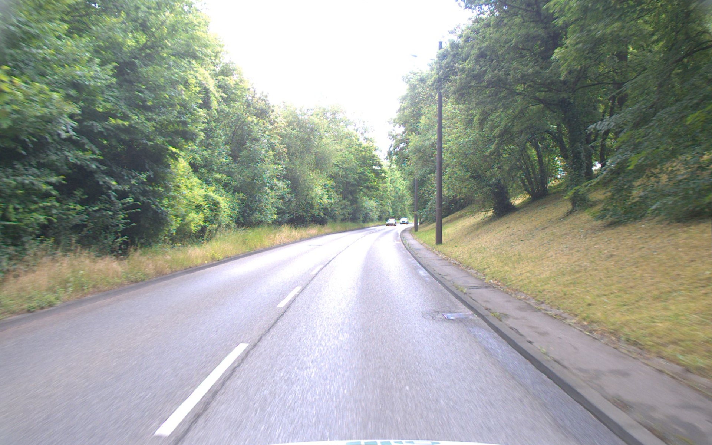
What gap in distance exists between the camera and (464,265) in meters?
18.5

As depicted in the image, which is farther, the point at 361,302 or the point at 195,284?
the point at 195,284

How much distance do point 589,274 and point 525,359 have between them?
5095 mm

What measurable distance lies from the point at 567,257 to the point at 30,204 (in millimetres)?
10669

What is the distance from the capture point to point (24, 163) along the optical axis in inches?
451

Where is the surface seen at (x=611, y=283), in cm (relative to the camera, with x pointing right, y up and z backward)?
(410, -101, -985)

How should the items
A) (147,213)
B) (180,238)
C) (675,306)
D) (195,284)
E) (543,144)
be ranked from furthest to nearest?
1. (543,144)
2. (180,238)
3. (147,213)
4. (195,284)
5. (675,306)

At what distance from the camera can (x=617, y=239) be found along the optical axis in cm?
1286

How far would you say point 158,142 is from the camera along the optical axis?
14.0 metres

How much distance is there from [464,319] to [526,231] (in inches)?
490

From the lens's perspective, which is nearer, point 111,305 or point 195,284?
point 111,305

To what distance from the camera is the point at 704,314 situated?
7051 mm

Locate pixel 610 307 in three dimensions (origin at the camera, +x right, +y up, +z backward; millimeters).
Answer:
(3504, -1197, -8433)

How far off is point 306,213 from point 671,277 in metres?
41.8

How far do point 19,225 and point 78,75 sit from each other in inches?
106

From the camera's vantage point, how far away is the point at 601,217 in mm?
14705

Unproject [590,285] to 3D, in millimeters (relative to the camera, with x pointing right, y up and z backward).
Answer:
(3912, -1084, -10254)

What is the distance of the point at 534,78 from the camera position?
1723 cm

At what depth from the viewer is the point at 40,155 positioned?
11.7 m

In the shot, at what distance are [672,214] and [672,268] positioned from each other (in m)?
3.39

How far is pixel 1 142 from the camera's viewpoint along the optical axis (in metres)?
8.75

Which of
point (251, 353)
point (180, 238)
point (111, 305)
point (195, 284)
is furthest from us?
point (180, 238)
